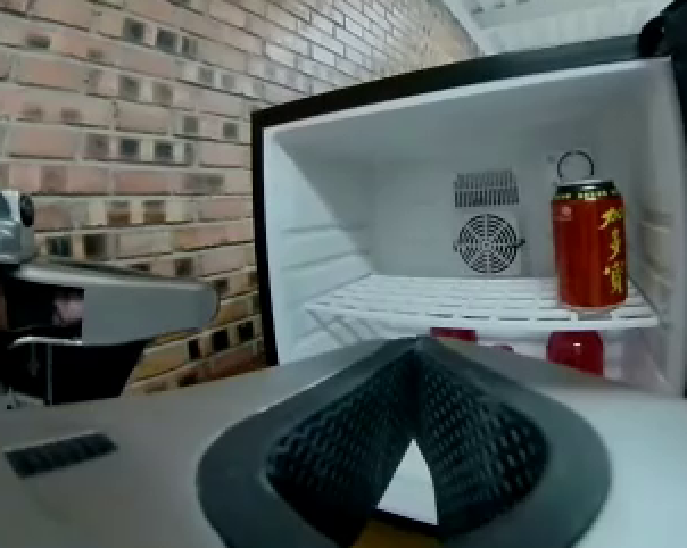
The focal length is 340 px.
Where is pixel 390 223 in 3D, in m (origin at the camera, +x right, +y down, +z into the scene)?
(0.067, -0.072, 0.502)

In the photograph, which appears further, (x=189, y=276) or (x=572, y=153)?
(x=189, y=276)

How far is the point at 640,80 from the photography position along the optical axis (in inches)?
6.25

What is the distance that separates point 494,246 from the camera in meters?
0.418

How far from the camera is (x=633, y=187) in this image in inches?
9.36

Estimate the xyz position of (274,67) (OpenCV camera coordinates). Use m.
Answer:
(-0.208, -0.532, 0.815)

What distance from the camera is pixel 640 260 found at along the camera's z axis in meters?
0.246

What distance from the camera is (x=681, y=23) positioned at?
0.307 ft

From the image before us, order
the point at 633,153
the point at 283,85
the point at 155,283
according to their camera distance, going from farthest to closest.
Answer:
the point at 283,85, the point at 633,153, the point at 155,283

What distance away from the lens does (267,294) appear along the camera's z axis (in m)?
0.390

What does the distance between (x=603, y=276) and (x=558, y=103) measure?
156 mm

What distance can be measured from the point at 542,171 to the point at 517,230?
84 mm

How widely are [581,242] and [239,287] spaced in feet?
2.472

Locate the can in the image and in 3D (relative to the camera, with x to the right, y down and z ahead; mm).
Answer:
(585, 244), at (197, -15, 240)

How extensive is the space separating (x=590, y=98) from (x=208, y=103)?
2.465 ft

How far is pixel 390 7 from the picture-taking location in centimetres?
117.6

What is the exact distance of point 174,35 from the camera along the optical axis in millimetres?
602

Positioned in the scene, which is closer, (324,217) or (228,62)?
(324,217)
